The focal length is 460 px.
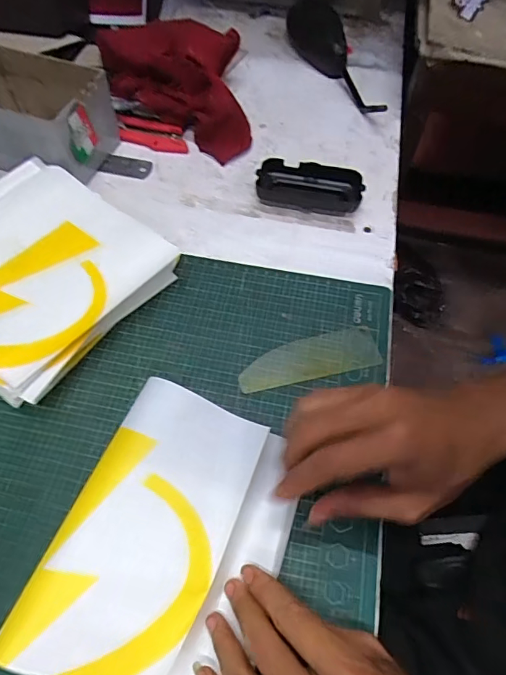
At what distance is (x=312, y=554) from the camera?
0.323 meters

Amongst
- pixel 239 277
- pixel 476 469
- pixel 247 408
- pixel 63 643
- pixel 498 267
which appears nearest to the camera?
pixel 63 643

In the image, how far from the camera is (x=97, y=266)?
1.363ft

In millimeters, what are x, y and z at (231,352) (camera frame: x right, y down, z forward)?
(-19, 13, 406)

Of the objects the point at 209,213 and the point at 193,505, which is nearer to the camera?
the point at 193,505

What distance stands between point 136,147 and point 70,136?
0.343 feet

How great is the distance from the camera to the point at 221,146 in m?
0.556

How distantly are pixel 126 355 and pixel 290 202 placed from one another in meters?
0.241

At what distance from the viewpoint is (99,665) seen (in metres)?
0.259

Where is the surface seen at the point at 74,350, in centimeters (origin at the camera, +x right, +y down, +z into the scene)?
(-14.3, 1.0, 36.9)

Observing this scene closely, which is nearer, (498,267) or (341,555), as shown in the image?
(341,555)

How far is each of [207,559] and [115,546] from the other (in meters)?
0.056

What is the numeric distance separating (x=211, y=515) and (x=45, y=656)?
0.372ft

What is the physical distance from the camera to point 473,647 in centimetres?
37.5

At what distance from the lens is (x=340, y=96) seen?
646 mm

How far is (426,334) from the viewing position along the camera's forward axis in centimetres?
128.9

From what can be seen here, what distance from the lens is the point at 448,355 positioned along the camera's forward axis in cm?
125.3

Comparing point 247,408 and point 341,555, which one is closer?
point 341,555

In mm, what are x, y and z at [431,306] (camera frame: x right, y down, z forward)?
(509, -87, 1310)

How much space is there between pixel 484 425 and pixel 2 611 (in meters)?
0.336

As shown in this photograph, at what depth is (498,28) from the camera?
53.9 cm

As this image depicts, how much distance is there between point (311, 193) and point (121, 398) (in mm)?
298

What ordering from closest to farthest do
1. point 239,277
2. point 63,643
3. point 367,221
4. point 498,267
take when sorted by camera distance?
point 63,643 → point 239,277 → point 367,221 → point 498,267
